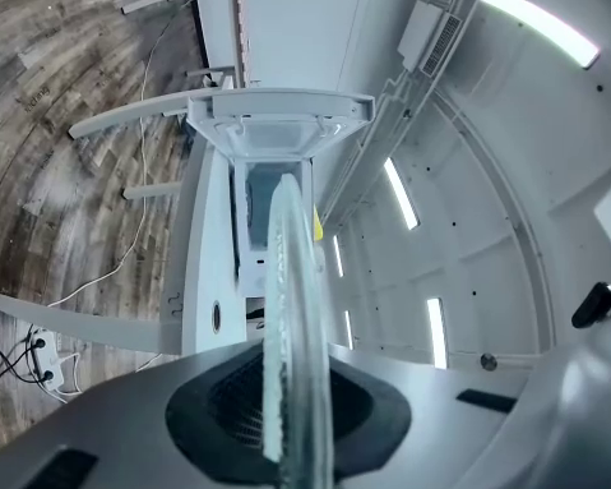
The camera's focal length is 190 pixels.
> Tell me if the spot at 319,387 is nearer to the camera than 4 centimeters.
nope
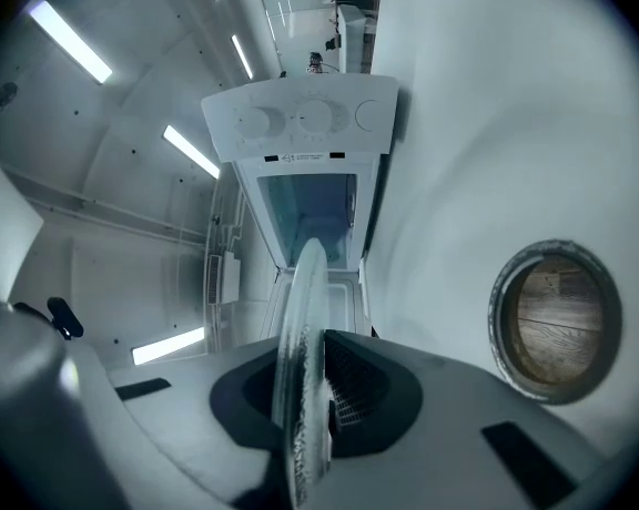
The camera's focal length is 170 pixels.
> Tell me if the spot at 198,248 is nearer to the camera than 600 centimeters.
yep
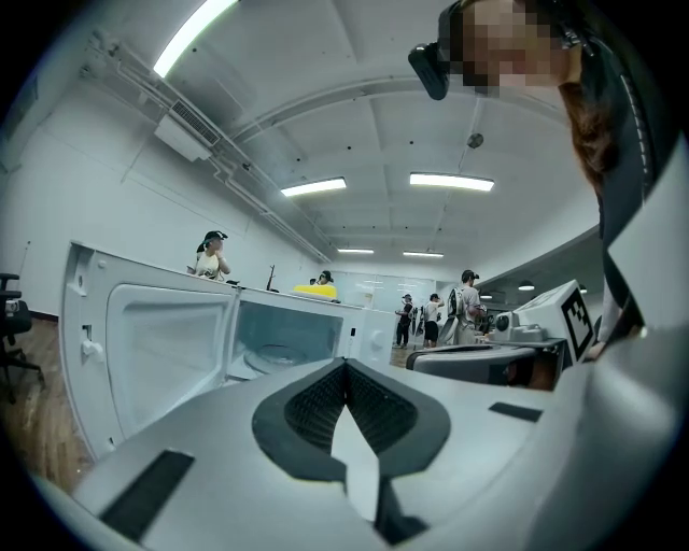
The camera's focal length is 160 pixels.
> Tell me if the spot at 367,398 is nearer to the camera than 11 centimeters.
yep
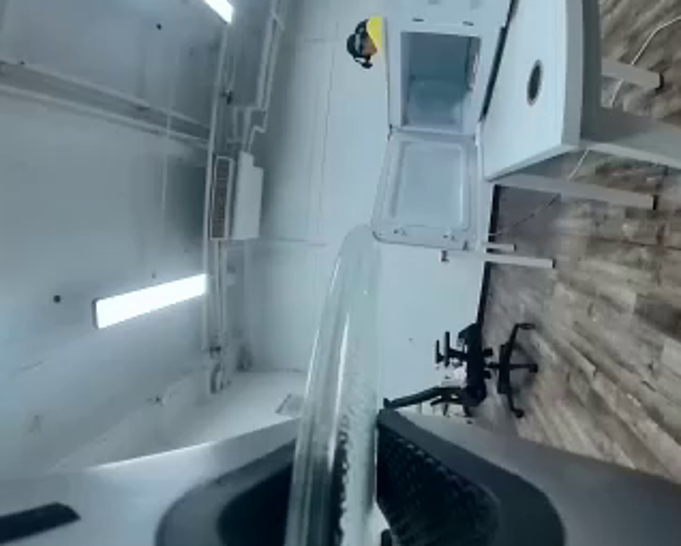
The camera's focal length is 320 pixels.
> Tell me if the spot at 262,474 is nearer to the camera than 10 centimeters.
yep
